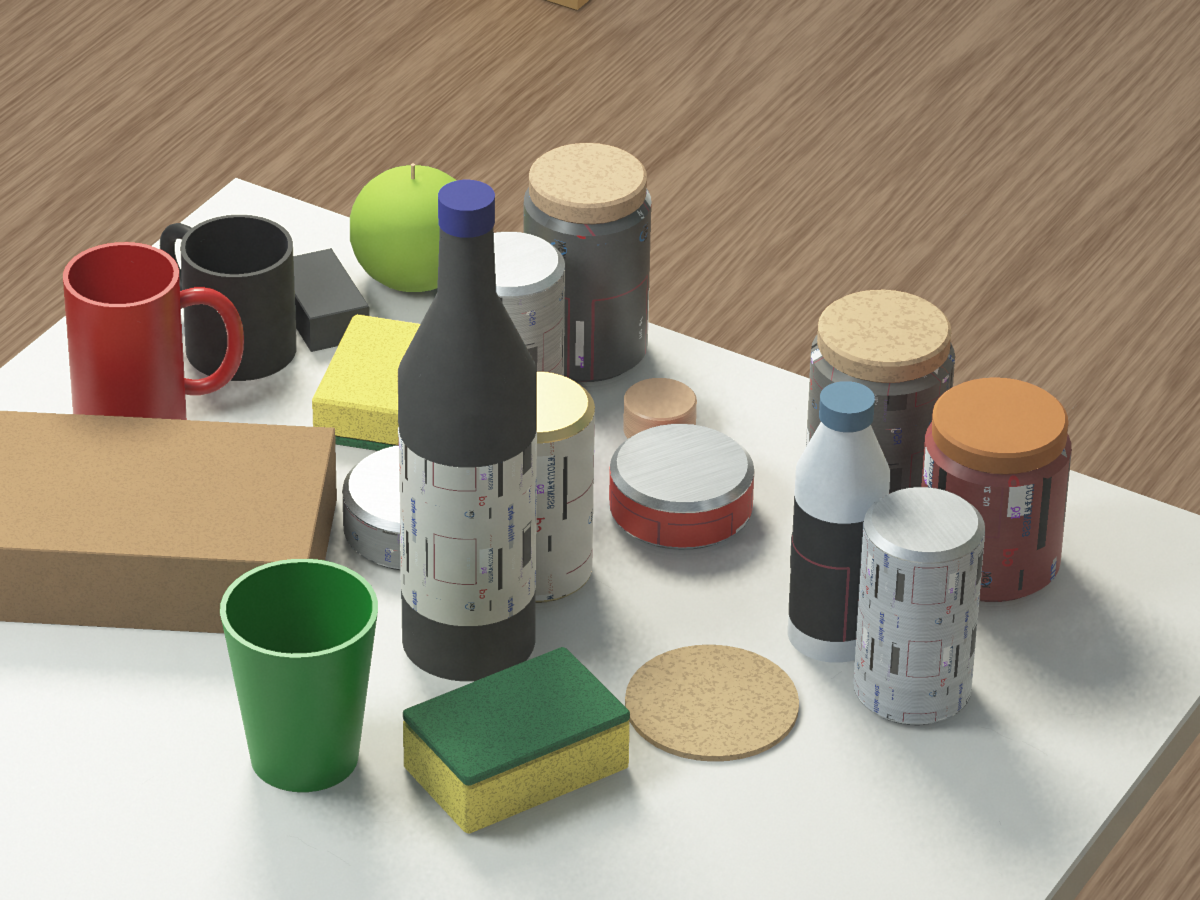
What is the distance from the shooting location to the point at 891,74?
164.81 inches

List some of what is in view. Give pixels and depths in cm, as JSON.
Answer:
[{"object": "mug", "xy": [248, 281], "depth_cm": 260.3}, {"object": "sponge", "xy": [364, 384], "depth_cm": 258.9}]

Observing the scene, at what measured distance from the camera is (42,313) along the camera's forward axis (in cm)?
383.9

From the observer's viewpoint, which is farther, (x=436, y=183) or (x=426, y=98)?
(x=426, y=98)

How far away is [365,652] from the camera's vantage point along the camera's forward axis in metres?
2.295

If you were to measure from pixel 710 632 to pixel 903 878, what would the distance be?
229 millimetres

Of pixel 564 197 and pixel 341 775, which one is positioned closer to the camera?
pixel 341 775

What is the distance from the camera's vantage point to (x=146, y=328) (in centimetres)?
252.6

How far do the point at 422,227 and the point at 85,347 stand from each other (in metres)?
0.250

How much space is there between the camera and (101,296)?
2.581 m

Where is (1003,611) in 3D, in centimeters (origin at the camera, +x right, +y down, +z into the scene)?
(23.2, 9.3, 247.4)

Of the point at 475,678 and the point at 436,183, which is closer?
the point at 475,678

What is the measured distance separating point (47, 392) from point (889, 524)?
0.582m

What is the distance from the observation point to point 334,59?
419.4 cm

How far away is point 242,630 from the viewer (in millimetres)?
2328

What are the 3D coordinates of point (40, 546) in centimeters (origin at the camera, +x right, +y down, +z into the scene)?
(-31.5, 5.4, 242.2)

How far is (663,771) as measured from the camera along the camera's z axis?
7.732 ft

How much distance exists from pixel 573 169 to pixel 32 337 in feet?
4.280
